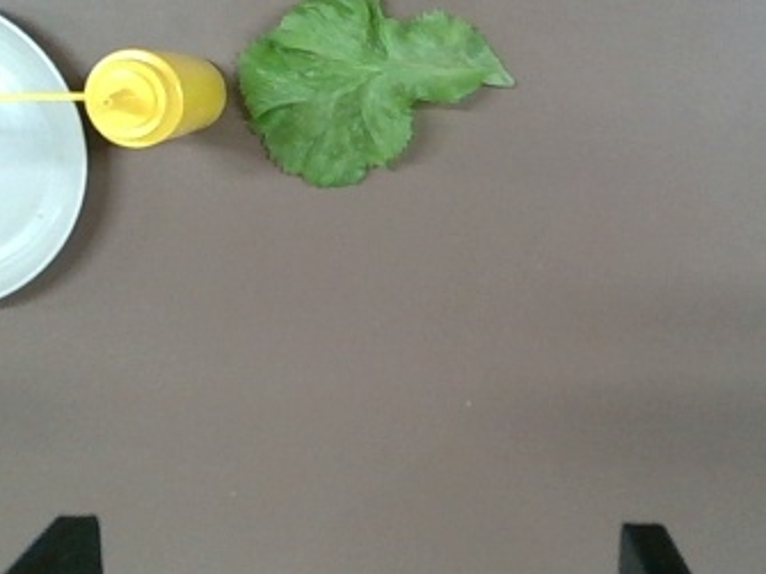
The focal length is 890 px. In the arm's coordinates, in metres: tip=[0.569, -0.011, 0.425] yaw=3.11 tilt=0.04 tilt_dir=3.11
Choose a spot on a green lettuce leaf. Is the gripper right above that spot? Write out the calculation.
Green lettuce leaf: pixel (360, 85)
Where the gripper would land: (380, 237)
Error right in the image ~ -0.010 m
Error up in the image ~ 0.099 m
Image right, in the arm's axes = (cos(yaw), sin(yaw)) = (cos(3.11), sin(3.11)) = (-1.000, 0.032)
Image up, in the arm's axes = (-sin(yaw), cos(yaw)) = (-0.032, -1.000)
Move = error right * image right + error up * image up = -0.010 * (-1.000, 0.032) + 0.099 * (-0.032, -1.000) = (0.007, -0.099) m
Target = tip + move = (0.569, -0.011) + (0.007, -0.099) = (0.576, -0.110) m
Distance to move = sqrt(0.007**2 + (-0.099)**2) = 0.099 m
Lined up (within 0.02 m)? 0.099 >= 0.02, so no
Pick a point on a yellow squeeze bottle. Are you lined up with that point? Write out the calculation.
Yellow squeeze bottle: pixel (161, 99)
Where the gripper would land: (380, 237)
Error right in the image ~ -0.102 m
Error up in the image ~ 0.089 m
Image right, in the arm's axes = (cos(yaw), sin(yaw)) = (cos(3.11), sin(3.11)) = (-1.000, 0.032)
Image up, in the arm's axes = (-sin(yaw), cos(yaw)) = (-0.032, -1.000)
Move = error right * image right + error up * image up = -0.102 * (-1.000, 0.032) + 0.089 * (-0.032, -1.000) = (0.099, -0.092) m
Target = tip + move = (0.569, -0.011) + (0.099, -0.092) = (0.668, -0.103) m
Distance to move = sqrt(0.099**2 + (-0.092)**2) = 0.135 m
Lined up (within 0.02 m)? 0.135 >= 0.02, so no
